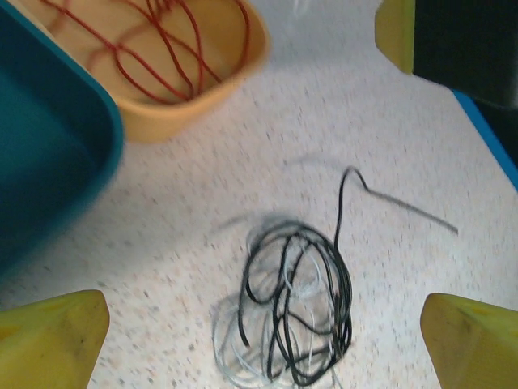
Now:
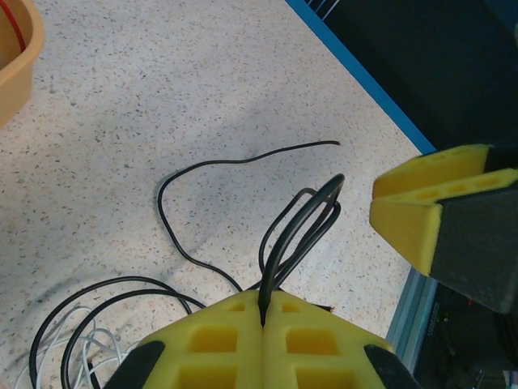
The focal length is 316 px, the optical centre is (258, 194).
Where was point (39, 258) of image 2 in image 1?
[216, 212]
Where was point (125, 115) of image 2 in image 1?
[289, 121]
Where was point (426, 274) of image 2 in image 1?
moved
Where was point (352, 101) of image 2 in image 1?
[475, 157]
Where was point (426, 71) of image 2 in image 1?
out of view
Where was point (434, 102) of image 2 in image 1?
out of view
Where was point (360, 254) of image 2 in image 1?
hidden
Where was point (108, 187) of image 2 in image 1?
[269, 174]
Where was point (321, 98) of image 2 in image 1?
[447, 147]
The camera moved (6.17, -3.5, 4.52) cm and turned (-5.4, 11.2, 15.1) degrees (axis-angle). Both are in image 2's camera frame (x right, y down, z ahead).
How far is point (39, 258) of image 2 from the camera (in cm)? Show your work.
Match in image 1: (216, 212)
Lens distortion: small
Without the rotation = (216, 212) rotated by (5.4, -11.2, -15.1) degrees = (154, 202)
Shift in x = 154 - 39 = 115 px
Pixels from centre = 154 - 258 = -104 px
Depth = (focal length × move right - pixels from centre × move ahead) / shift = (316 × 6.17 - (-104) × 4.52) / 115 = (1949.72 - (-470.08)) / 115 = 2419.8 / 115 = 21.0 cm
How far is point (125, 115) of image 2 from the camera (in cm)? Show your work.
Match in image 1: (289, 121)
Lens distortion: small
Without the rotation = (289, 121) rotated by (5.4, -11.2, -15.1) degrees = (203, 91)
Shift in x = 203 - 125 = 78 px
Pixels from centre = 203 - 258 = -55 px
Depth = (focal length × move right - pixels from centre × move ahead) / shift = (316 × 6.17 - (-55) × 4.52) / 78 = (1949.72 - (-248.6)) / 78 = 2198.32 / 78 = 28.2 cm
